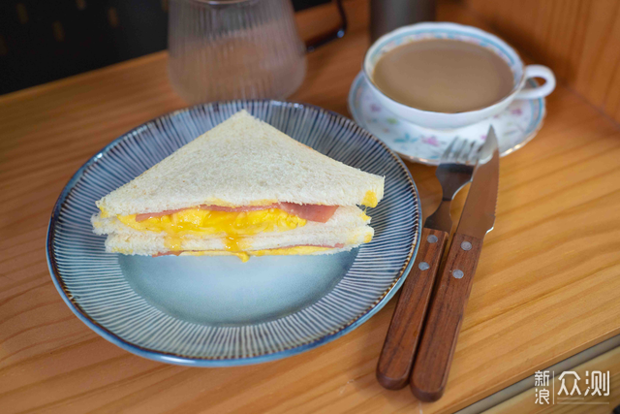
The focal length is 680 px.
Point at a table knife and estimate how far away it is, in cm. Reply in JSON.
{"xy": [456, 278], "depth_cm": 35.8}
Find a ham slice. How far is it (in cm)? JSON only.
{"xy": [285, 207], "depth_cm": 39.4}
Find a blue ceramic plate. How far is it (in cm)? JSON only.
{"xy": [228, 284], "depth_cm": 38.1}
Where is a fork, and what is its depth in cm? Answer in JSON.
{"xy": [423, 270], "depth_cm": 36.4}
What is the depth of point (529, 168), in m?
0.44
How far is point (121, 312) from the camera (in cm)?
35.0
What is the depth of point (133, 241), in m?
0.39
